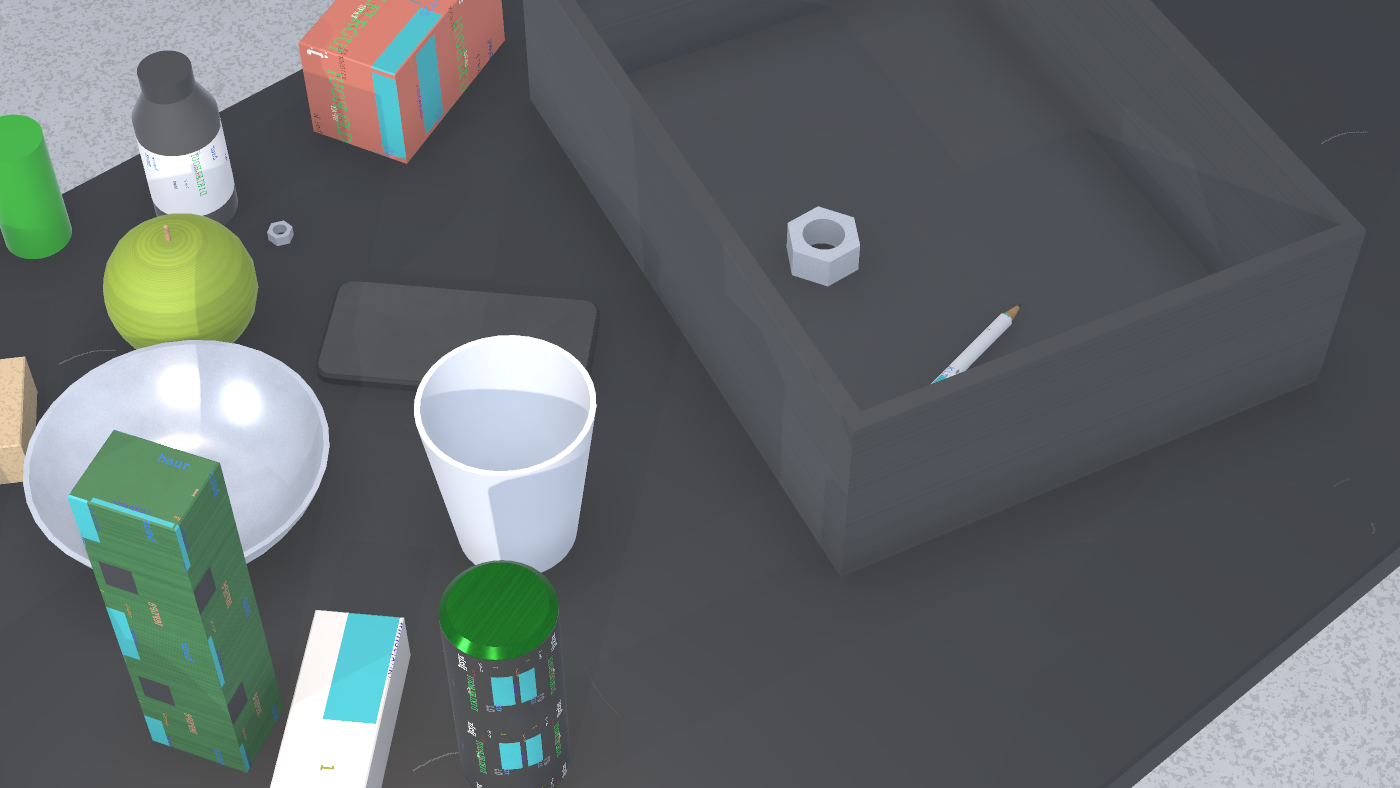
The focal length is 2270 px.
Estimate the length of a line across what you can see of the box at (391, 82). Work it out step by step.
True size ≈ 10.5 cm
Endpoints: (305, 82), (470, 82)
Apparent size = 470 − 305 = 165 px
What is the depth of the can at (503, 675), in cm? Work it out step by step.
True size ≈ 5.2 cm
Endpoints: (448, 680), (563, 670)
Apparent size = √((563 − 448)² + (680 − 670)²) = 115 px
Depth = focal length × true size ÷ apparent size = 2270 × 5.2 ÷ 115 = 102.6 cm
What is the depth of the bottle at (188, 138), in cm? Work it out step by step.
True size ≈ 4.8 cm
Endpoints: (139, 150), (222, 131)
Apparent size = √((222 − 139)² + (150 − 131)²) = 85 px
Depth = focal length × true size ÷ apparent size = 2270 × 4.8 ÷ 85 = 128.2 cm
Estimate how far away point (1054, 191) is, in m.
1.347
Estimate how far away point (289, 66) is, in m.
2.699
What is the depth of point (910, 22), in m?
1.442
